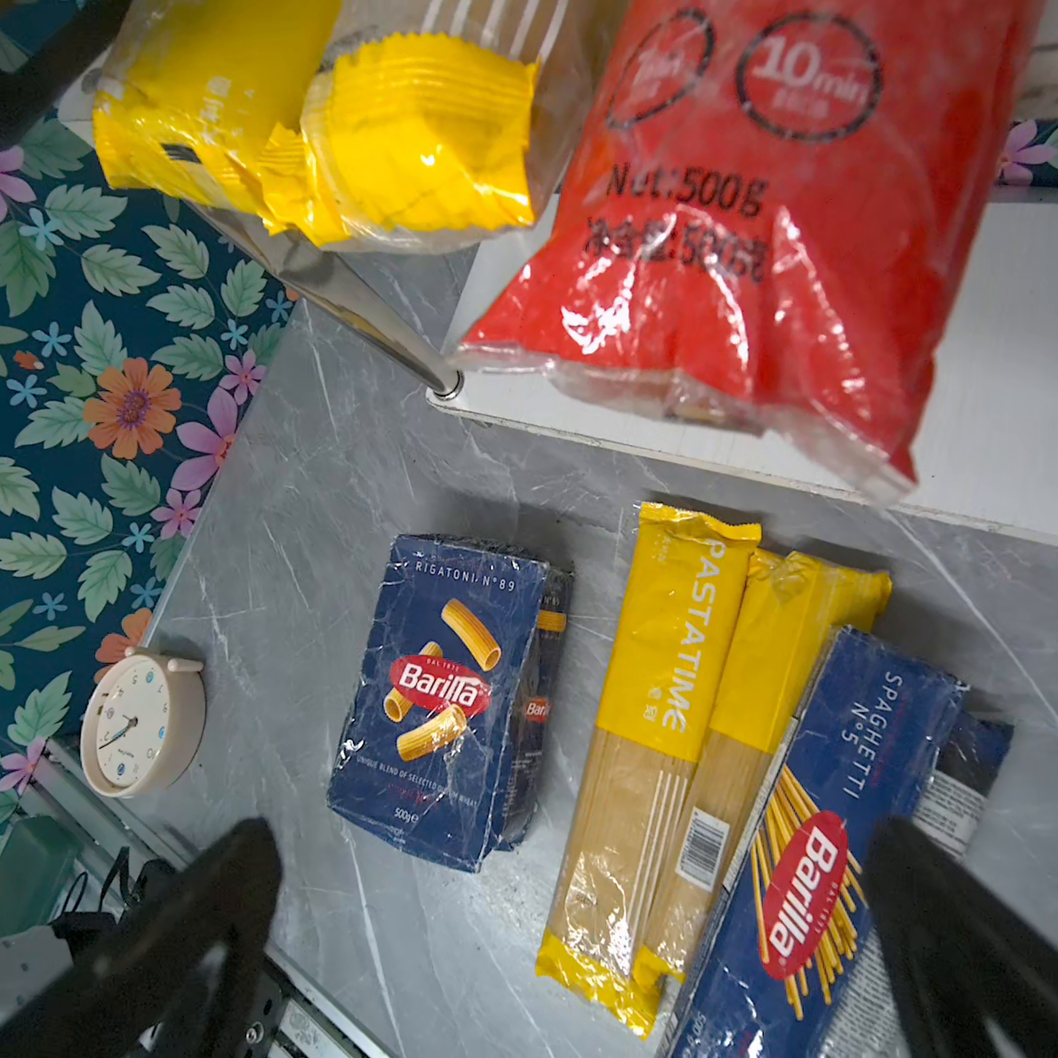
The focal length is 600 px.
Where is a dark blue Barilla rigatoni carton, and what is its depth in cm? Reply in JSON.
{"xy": [436, 771], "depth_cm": 43.2}
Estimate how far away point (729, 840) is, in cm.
36.8
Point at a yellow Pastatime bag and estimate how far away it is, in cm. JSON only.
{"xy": [691, 552], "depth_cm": 43.8}
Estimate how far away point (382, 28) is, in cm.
13.4
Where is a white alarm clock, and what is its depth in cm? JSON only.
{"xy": [146, 715], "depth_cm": 59.0}
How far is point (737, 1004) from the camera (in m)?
0.31
